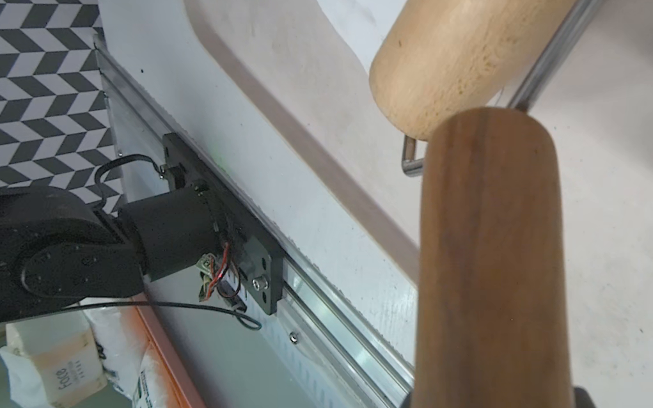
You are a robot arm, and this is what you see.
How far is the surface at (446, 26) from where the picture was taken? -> The depth is 10.9 centimetres.
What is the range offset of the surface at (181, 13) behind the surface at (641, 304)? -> Something like 24.3 centimetres.
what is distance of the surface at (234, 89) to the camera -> Approximately 33.1 centimetres.
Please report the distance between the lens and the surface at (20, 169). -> The depth is 71.6 centimetres.
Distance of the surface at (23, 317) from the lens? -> It's roughly 36.7 centimetres from the lens.
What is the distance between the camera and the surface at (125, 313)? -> 80.9 centimetres.
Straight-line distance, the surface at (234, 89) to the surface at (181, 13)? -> Around 8.8 centimetres.
